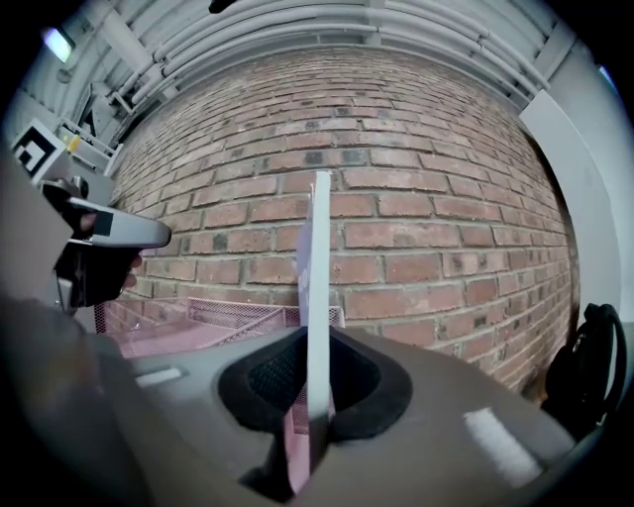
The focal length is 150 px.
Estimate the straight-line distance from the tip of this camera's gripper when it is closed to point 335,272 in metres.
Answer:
0.147

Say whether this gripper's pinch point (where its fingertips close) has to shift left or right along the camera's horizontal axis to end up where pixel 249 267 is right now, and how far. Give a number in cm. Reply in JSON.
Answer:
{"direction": "left", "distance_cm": 11.9}

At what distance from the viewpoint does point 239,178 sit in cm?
30.0

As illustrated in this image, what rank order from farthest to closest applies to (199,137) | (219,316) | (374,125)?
(199,137), (374,125), (219,316)

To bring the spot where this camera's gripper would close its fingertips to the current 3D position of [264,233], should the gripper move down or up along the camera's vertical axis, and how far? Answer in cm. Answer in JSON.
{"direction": "up", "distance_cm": 8.9}

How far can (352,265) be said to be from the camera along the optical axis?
247mm

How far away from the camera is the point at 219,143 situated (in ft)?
1.099

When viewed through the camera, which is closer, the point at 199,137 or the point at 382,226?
the point at 382,226

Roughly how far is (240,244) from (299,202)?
0.458 feet

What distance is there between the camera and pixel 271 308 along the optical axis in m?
0.243

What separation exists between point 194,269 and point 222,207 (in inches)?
5.89

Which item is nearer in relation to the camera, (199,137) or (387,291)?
(387,291)

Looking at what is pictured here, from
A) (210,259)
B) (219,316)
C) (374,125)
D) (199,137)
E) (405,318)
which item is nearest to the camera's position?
(405,318)

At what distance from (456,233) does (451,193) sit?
0.093 meters

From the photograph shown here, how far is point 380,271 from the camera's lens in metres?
0.241

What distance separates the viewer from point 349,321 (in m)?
0.232

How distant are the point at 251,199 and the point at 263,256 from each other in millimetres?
127

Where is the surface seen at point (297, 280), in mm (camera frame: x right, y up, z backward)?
(-34, -48, -249)

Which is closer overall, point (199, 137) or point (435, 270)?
point (435, 270)

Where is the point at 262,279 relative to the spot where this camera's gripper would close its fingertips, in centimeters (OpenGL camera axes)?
(-9.2, 0.5, -14.8)

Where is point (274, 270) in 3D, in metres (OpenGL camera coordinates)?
(-0.075, -0.032, -0.256)

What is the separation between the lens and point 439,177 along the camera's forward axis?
261 mm

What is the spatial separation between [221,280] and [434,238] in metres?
0.418

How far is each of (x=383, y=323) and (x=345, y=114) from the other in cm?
49.6

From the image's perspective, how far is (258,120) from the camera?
336mm

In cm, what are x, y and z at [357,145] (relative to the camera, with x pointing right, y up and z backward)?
(8.8, 24.2, -28.9)

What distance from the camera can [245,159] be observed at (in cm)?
30.8
